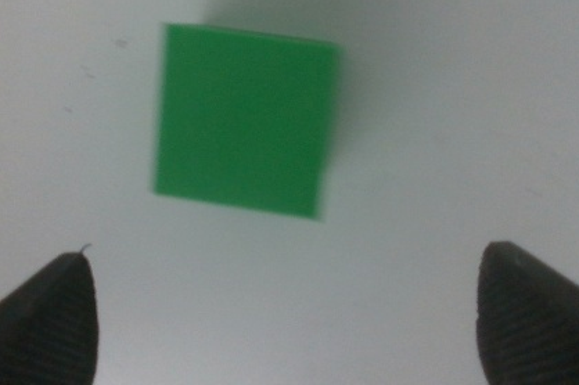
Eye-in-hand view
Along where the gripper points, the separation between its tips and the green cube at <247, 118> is 7 centimetres.
